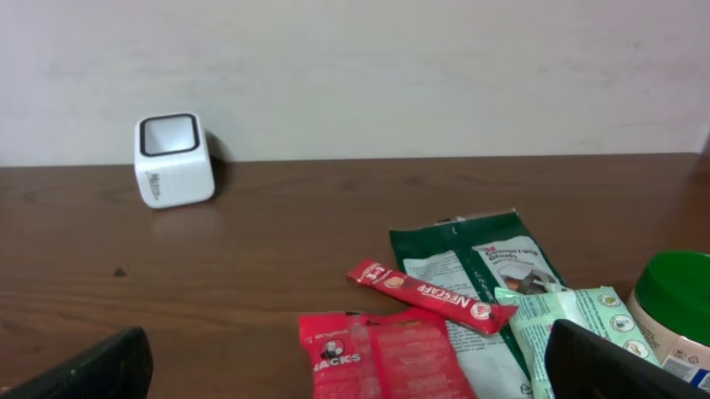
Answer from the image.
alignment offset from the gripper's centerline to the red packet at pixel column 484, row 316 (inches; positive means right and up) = 4.0, -4.5
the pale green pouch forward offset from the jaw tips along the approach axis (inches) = 5.8
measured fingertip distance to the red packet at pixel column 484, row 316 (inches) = 8.7
